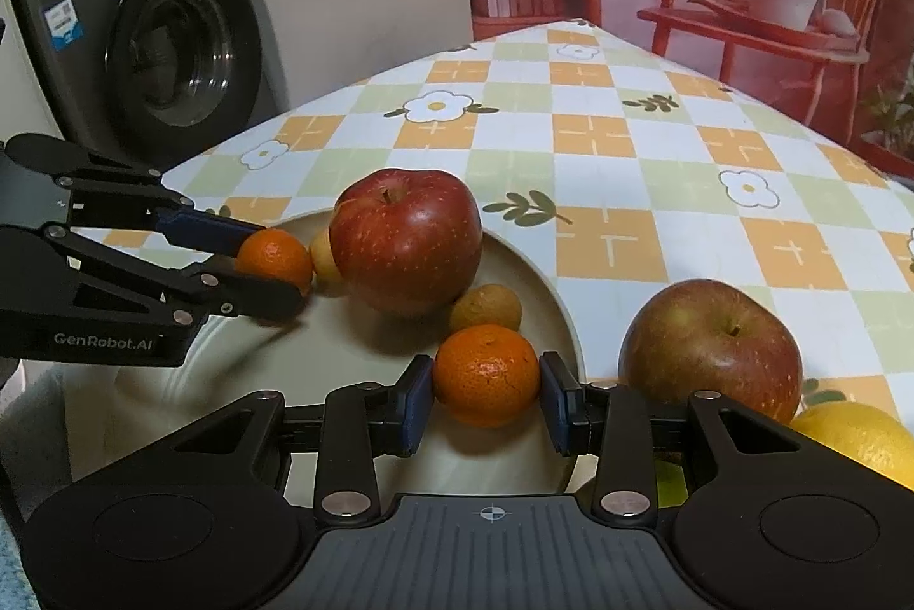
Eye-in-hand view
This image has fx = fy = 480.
Which side of the yellow fruit at (863,432) is the washing machine at (132,5) on in the image, left or right?
1: right
2: left
2
Using the yellow fruit at (863,432) as the anchor, say whether the plate at (341,343) is right or left of it in the image.
1: right
2: left
2
Estimate the width of the dark red apple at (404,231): is it below 5 inches?
1: Yes
2: No
1
Okay, so there's the dark red apple. Is the washing machine at (132,5) closer to the camera than that, or farther?
1: closer
2: farther
2
With respect to the yellow fruit at (863,432), is the dark red apple on the right or the left as seen in the photo?
1: left
2: right
1
